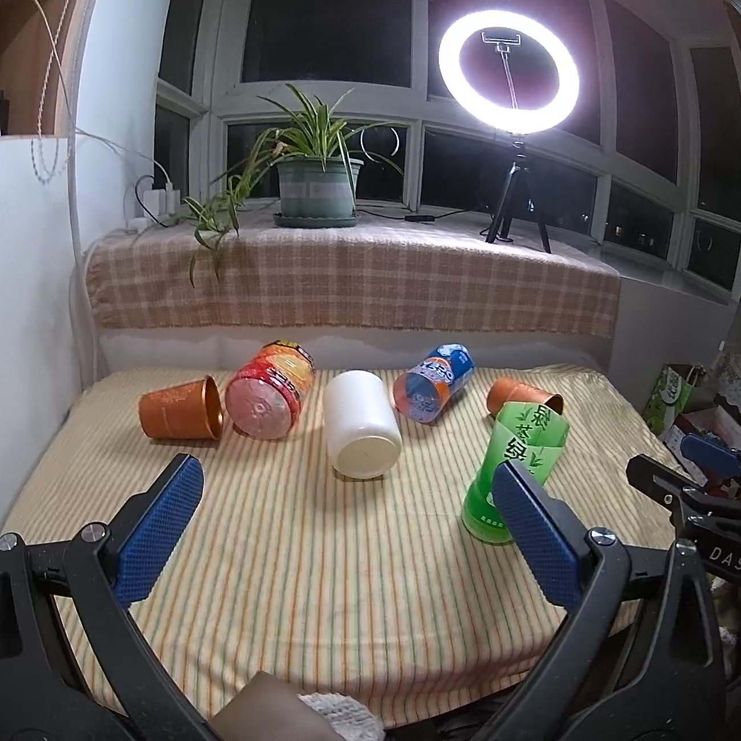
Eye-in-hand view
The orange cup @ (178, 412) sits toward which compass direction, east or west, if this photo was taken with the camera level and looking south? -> east
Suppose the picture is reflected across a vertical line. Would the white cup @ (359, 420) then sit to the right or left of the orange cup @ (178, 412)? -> left
